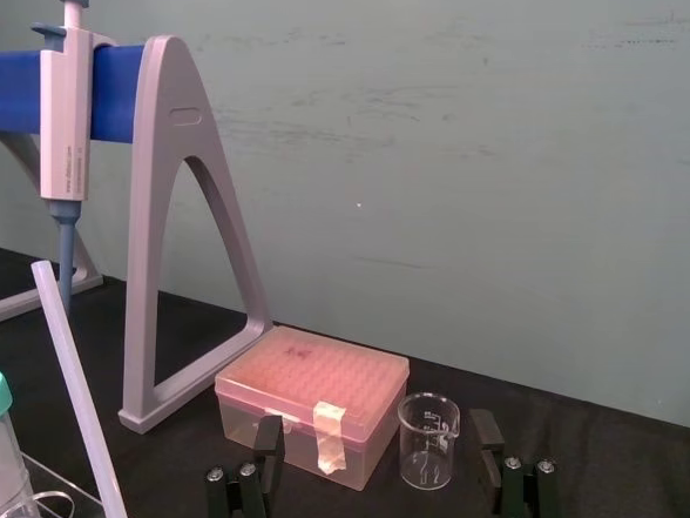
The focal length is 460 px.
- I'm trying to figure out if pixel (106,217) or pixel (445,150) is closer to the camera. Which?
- pixel (445,150)
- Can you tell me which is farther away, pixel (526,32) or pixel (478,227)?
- pixel (478,227)
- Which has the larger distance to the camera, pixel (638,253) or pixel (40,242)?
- pixel (40,242)
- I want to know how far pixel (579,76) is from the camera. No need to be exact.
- 54 cm
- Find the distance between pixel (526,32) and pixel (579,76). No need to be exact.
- 8 cm
